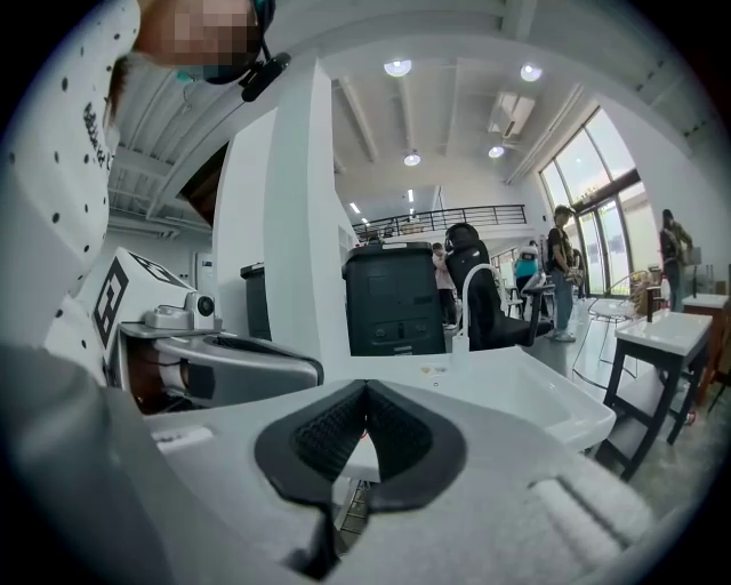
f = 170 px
Please determine whether pixel (422, 258) is closer to the camera than pixel (475, 173). -> yep
Work out how far pixel (505, 175) is from the camera's viewpoint. Measure in mm. -> 4477 mm
i need the depth for pixel (412, 261)
Measure in mm. -> 931 mm
how far apart pixel (311, 199) and pixel (380, 399)
Measure in mm. -> 620 mm
